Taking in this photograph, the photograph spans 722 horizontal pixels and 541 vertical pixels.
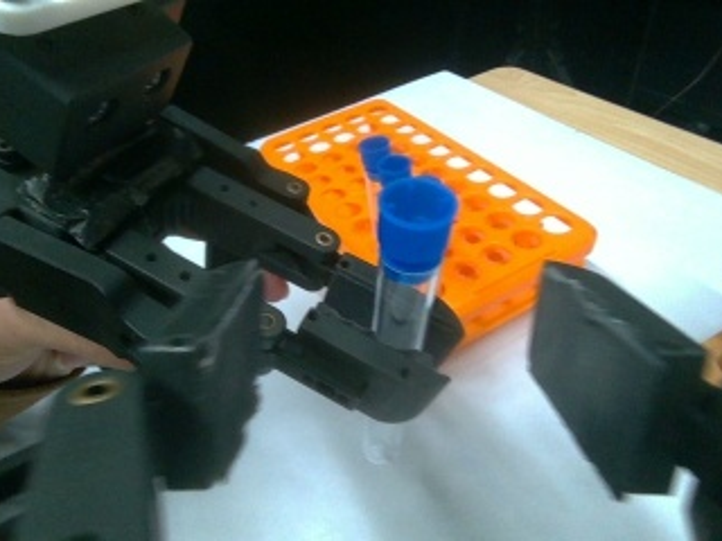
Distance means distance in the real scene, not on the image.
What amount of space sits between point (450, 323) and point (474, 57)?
1.553 m

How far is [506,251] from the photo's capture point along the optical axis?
27.5 cm

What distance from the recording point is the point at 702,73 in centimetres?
125.9

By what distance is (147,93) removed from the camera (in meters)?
0.127

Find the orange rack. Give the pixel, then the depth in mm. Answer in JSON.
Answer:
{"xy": [502, 226], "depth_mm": 302}

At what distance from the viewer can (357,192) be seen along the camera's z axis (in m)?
0.334

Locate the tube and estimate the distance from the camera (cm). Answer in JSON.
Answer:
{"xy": [402, 280], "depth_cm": 10.8}

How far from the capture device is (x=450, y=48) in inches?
56.36

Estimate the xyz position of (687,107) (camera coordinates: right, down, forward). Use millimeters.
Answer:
(913, -458, 1386)

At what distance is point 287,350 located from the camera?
124mm

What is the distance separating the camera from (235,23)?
0.977 metres

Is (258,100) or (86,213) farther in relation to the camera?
(258,100)

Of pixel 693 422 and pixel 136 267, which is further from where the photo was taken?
pixel 136 267

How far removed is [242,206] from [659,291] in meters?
0.271

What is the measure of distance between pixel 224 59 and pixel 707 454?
3.578 ft

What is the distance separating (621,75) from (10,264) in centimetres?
160.7

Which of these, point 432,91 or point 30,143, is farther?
point 432,91

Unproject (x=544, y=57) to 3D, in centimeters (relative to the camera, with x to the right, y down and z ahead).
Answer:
(54.4, -63.2, 145.9)

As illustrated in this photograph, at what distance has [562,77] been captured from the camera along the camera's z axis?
4.798ft
